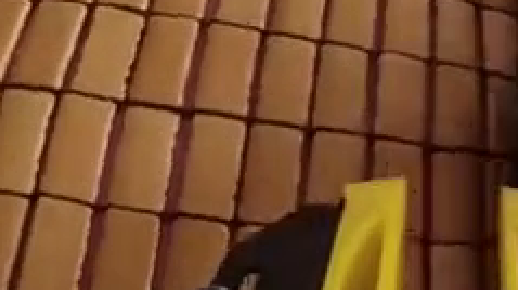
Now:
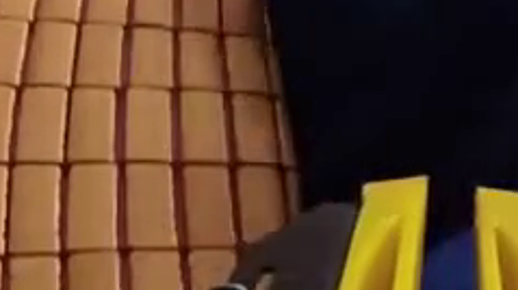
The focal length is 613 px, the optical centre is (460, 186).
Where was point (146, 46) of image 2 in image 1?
[401, 6]
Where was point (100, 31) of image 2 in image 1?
out of view
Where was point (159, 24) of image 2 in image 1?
out of view
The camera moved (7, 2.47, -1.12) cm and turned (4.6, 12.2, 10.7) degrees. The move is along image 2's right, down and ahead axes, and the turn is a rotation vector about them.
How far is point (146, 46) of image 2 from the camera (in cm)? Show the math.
Match in image 1: (401, 6)
Lens distortion: too large to triangulate
Depth ~ 33.2 cm
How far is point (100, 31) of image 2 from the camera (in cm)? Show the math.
Match in image 1: out of view, so can't triangulate
Depth ~ 32.1 cm
